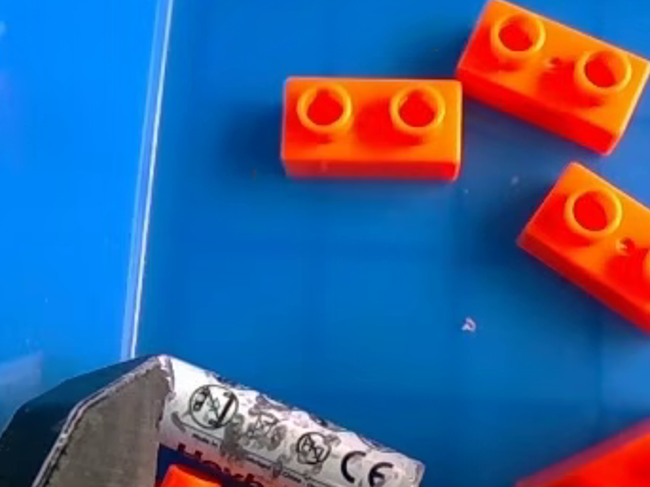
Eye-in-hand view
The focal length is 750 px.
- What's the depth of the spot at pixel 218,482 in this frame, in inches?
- 4.5 in
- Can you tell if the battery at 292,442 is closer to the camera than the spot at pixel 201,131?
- Yes
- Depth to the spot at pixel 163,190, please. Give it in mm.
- 135 mm
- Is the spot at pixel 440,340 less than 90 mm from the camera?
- No
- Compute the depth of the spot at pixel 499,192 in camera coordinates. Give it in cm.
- 13.0 cm
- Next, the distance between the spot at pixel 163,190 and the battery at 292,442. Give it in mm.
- 51 mm
